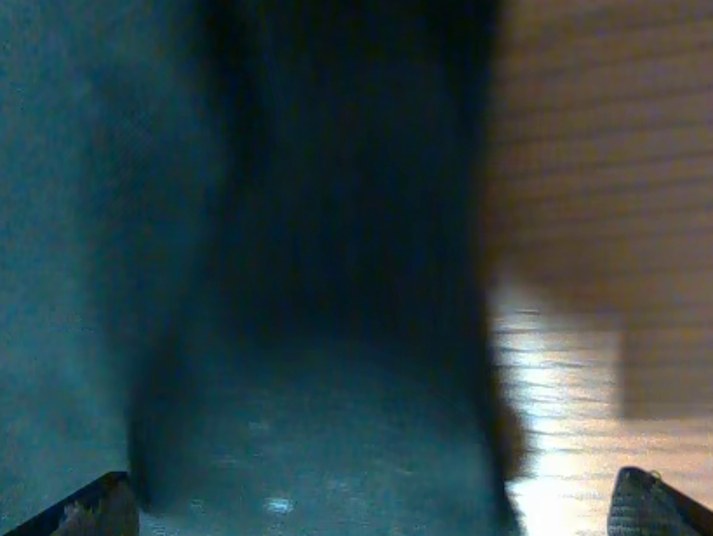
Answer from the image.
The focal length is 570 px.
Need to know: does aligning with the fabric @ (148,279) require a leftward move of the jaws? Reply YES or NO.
YES
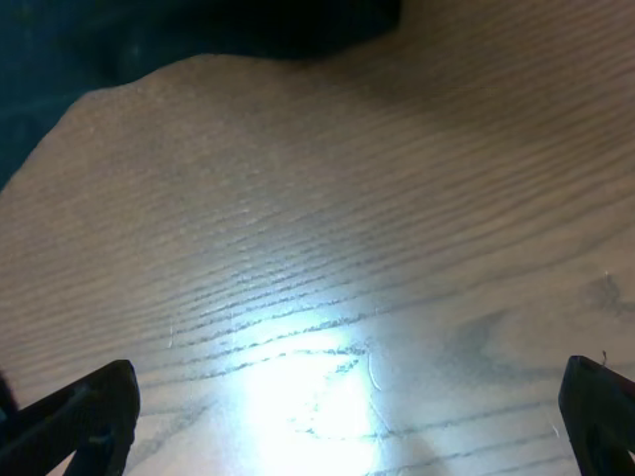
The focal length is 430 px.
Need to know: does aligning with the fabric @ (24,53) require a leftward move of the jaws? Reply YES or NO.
YES
